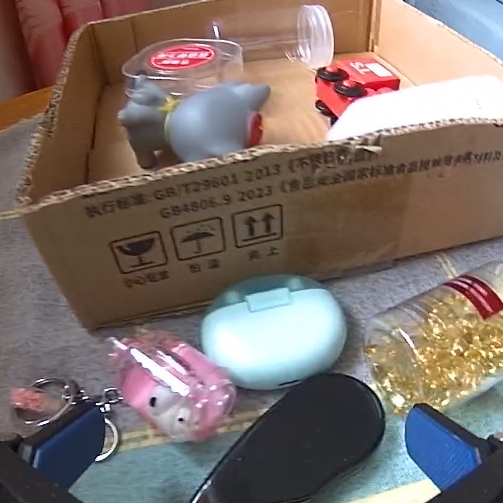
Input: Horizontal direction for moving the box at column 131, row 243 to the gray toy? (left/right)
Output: right
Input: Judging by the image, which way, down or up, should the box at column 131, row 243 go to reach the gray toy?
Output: up
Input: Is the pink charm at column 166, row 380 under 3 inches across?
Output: yes
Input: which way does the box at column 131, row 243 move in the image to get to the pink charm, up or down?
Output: down
